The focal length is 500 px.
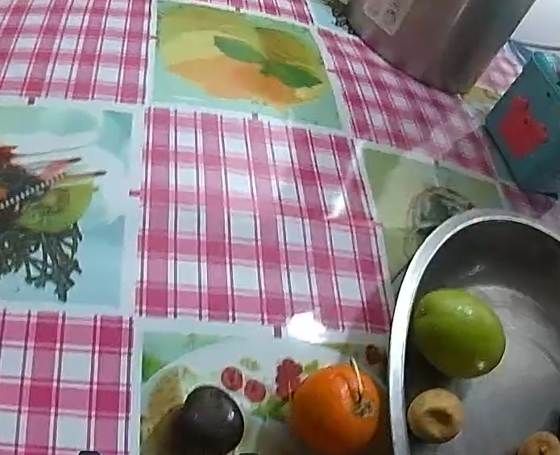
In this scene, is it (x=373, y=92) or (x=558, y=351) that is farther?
(x=373, y=92)

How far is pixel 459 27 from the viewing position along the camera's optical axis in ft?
1.12

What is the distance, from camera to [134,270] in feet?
0.67

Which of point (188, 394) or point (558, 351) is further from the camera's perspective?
point (558, 351)

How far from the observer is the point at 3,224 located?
0.644 feet

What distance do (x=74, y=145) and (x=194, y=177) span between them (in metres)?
0.06

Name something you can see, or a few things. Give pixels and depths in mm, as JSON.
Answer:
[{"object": "bowl", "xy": [550, 332], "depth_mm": 281}, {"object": "dark plum", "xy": [209, 423], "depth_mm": 163}, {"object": "orange", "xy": [337, 409], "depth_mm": 172}]

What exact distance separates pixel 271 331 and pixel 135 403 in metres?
0.07

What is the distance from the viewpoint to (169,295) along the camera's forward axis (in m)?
0.20

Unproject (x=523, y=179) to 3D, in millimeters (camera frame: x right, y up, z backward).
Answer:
(186, 45, -345)

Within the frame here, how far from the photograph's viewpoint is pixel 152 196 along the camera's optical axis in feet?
0.75

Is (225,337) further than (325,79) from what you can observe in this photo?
No

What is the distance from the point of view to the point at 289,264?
234 millimetres

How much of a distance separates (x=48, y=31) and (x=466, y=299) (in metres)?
0.28

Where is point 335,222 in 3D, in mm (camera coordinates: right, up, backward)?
(29, 3, -258)

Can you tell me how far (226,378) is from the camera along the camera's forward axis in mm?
193

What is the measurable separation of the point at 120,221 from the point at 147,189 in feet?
0.07

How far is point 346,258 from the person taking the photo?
24.9 centimetres
